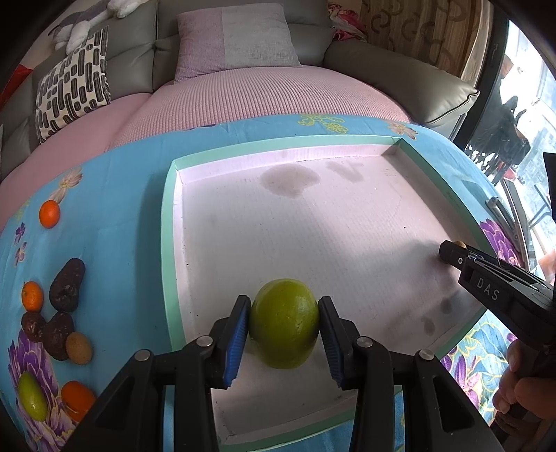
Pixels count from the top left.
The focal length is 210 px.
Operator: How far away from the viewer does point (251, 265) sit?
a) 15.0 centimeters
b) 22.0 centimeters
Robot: a
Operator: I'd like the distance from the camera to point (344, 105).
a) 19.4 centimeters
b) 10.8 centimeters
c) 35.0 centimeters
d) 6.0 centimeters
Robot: c
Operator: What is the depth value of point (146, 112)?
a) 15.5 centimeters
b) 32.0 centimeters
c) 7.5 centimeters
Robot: b
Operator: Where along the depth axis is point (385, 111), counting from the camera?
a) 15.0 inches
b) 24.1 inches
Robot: a
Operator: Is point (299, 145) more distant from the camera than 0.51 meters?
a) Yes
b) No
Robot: b
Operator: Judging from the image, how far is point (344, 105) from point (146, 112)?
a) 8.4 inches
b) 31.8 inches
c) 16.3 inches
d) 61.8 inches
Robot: c
